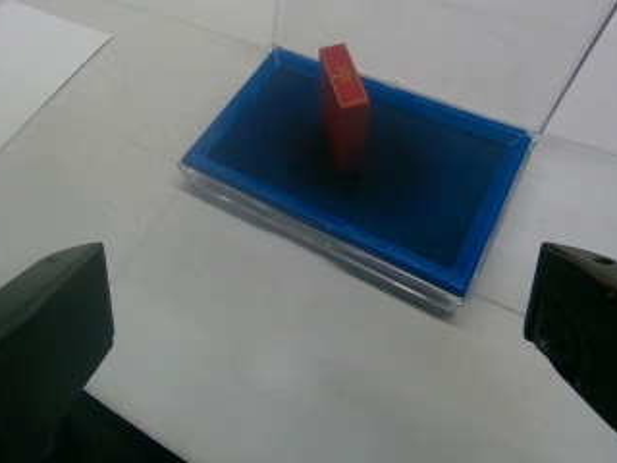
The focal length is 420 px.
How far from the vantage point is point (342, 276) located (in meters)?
0.180

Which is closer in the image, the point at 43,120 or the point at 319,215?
the point at 319,215

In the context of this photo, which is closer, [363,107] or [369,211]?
[363,107]

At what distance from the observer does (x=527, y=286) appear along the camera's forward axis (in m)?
0.175

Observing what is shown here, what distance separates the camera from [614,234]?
184 mm

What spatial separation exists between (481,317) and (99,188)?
0.616 feet

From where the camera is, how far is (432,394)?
158 mm

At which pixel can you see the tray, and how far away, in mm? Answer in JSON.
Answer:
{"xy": [432, 211], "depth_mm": 175}

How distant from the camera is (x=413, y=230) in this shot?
0.561 feet

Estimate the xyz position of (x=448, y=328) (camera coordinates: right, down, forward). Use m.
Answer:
(0.055, 0.038, 0.169)

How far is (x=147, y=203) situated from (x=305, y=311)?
0.095 metres

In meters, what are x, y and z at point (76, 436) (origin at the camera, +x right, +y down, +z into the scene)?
(-0.089, 0.079, 0.154)

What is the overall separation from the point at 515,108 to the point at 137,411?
0.223 meters

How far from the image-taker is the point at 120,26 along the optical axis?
0.866 feet

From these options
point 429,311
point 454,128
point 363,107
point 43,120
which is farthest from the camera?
point 43,120

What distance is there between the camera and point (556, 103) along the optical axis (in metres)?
0.217

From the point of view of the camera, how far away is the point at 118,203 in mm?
202

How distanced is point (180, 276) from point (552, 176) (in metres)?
0.175
